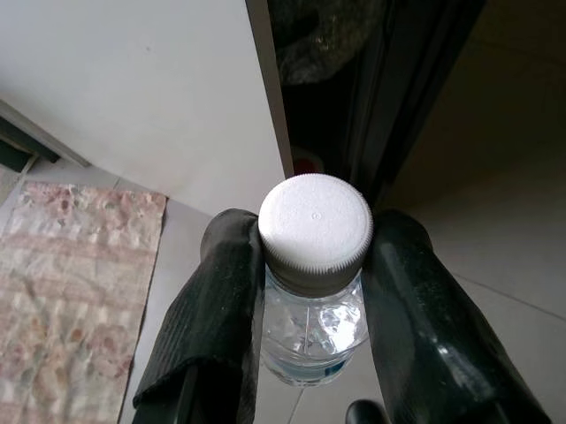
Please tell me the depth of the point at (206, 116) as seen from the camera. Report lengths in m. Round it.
Roughly 0.31 m
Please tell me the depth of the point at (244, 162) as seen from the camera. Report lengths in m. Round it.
Roughly 0.39 m
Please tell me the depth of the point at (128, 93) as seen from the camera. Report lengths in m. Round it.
Roughly 0.34 m
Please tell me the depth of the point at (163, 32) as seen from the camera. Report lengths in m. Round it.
Roughly 0.22 m
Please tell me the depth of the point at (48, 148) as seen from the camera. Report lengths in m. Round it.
Roughly 0.89 m
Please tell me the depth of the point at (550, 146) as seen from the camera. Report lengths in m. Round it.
Roughly 0.86 m
